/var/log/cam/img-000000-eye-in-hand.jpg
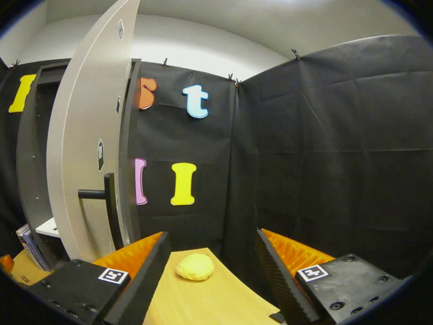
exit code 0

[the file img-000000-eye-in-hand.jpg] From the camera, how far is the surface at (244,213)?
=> Approx. 44.0 in.
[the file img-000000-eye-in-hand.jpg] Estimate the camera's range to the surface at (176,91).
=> Approx. 42.3 in.
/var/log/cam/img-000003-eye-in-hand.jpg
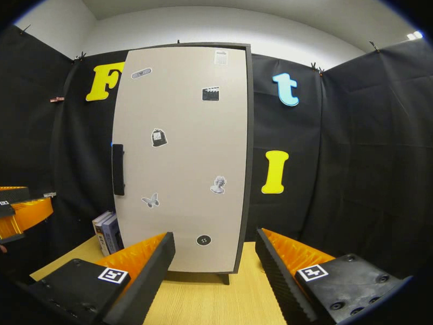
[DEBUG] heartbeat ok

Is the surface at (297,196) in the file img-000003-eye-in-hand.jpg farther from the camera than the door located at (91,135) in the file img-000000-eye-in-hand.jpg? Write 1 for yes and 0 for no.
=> 1
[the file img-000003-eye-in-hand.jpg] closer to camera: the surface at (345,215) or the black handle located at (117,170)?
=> The black handle located at (117,170).
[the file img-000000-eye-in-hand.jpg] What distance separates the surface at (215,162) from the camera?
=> Approx. 48.6 in.
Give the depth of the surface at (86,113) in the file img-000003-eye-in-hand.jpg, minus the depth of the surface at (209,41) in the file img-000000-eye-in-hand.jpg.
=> -19.5 in.
